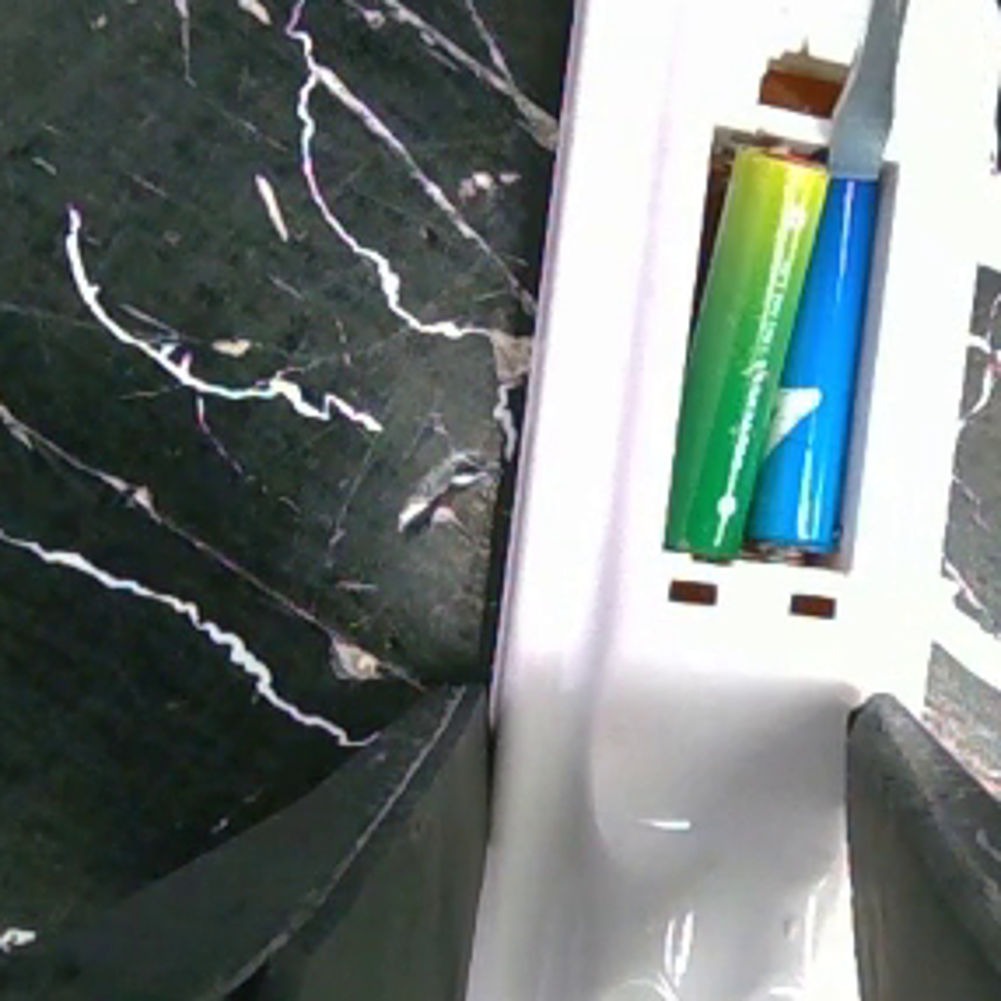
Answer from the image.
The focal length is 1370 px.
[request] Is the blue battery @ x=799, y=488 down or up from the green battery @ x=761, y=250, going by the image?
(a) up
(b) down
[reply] (b) down
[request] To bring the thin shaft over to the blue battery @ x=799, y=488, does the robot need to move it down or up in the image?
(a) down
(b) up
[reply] (a) down
